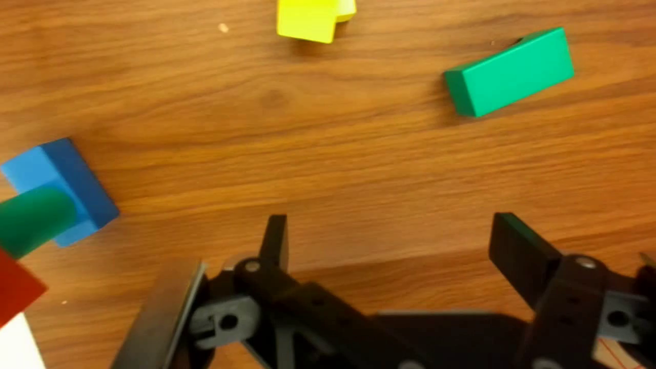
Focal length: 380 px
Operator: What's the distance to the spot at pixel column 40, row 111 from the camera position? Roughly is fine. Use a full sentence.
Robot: The spot at pixel column 40, row 111 lies at roughly 9 in from the camera.
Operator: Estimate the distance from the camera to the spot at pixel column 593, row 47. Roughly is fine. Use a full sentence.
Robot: Looking through the camera, the spot at pixel column 593, row 47 is about 10 in away.
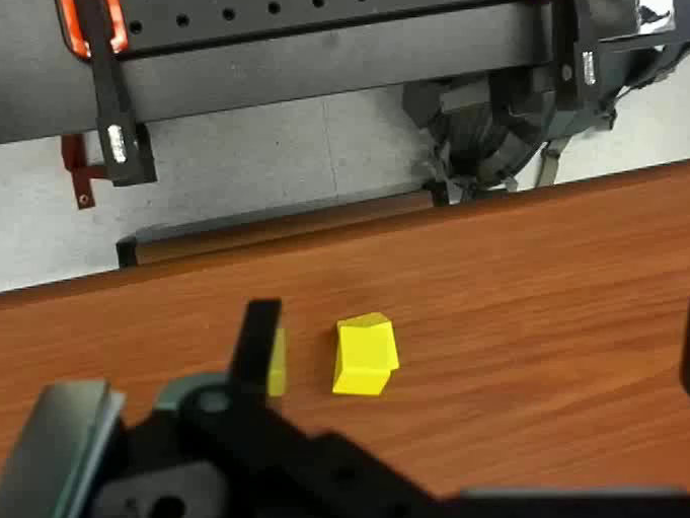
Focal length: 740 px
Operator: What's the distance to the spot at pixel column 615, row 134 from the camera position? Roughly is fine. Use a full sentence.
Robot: The spot at pixel column 615, row 134 lies at roughly 53 in from the camera.
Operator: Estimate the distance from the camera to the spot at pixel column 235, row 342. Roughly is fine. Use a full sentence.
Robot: Looking through the camera, the spot at pixel column 235, row 342 is about 19 in away.
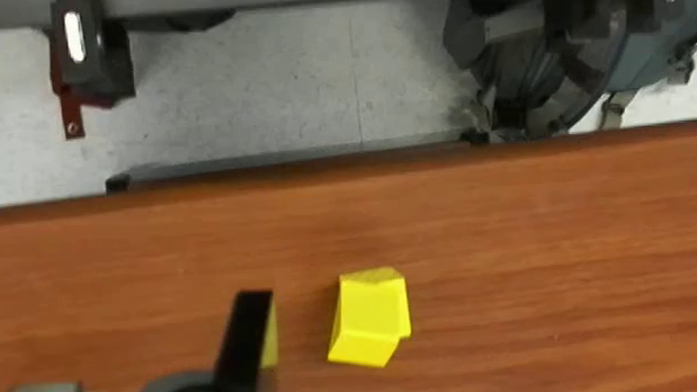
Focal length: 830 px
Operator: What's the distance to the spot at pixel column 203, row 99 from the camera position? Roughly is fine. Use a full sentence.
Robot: The spot at pixel column 203, row 99 lies at roughly 47 in from the camera.
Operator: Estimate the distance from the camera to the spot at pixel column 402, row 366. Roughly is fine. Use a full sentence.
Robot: Looking through the camera, the spot at pixel column 402, row 366 is about 18 in away.
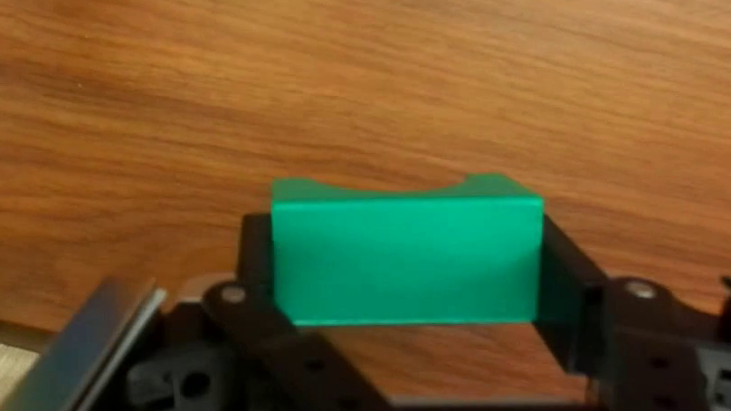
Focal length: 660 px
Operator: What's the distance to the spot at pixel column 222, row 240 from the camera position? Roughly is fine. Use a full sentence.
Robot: The spot at pixel column 222, row 240 lies at roughly 9 in from the camera.
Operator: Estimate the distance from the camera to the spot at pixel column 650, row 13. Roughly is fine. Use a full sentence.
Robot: Looking through the camera, the spot at pixel column 650, row 13 is about 9 in away.
